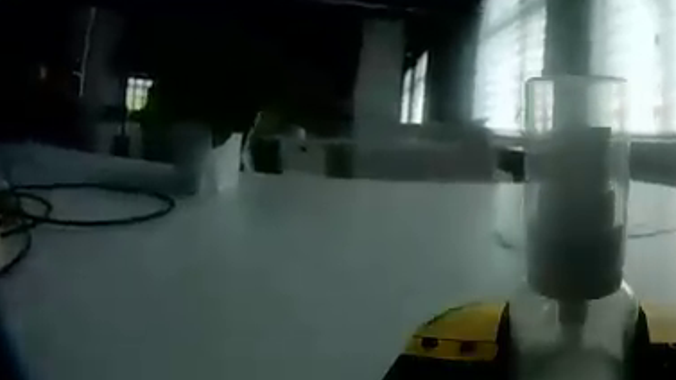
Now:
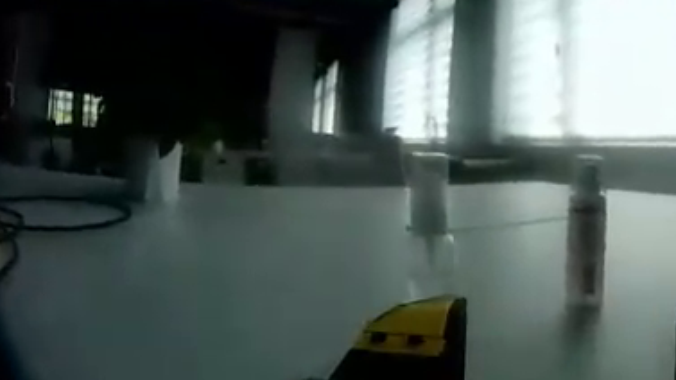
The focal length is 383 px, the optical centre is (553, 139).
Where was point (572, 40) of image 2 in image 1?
[672, 30]
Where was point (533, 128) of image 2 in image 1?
[631, 123]
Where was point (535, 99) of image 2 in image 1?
[633, 93]
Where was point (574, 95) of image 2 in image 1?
[675, 90]
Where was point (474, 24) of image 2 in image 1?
[568, 13]
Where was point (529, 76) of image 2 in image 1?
[628, 68]
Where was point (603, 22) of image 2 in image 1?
out of view
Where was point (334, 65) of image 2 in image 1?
[424, 56]
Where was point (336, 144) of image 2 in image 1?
[422, 134]
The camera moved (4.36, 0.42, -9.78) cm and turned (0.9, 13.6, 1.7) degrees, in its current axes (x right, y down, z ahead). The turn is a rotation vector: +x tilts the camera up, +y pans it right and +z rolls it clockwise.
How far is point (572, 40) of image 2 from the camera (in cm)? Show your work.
Same point in image 1: (672, 30)
Lens distortion: too large to triangulate
Estimated depth ≈ 202.9 cm
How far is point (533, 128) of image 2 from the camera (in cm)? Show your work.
Same point in image 1: (631, 123)
Lens distortion: small
Corrected for the turn = (631, 123) rotated by (-0.9, -13.6, -1.7) degrees = (539, 128)
Disparity in x = 539 - 533 = 6 px, too small to triangulate
Estimated depth ≈ 222.7 cm
